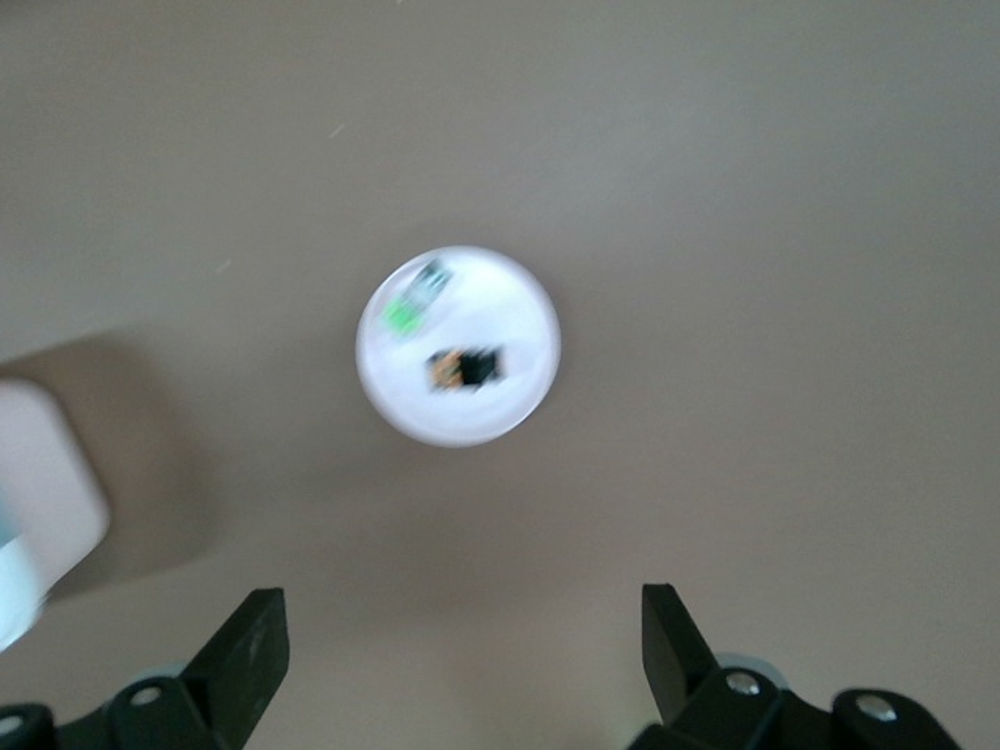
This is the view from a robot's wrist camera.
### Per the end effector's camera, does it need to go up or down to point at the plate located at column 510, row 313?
Up

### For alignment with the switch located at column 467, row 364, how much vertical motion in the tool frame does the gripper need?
2.3 cm up

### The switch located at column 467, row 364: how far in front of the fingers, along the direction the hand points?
42.4 cm

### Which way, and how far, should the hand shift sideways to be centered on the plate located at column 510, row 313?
2.1 cm right

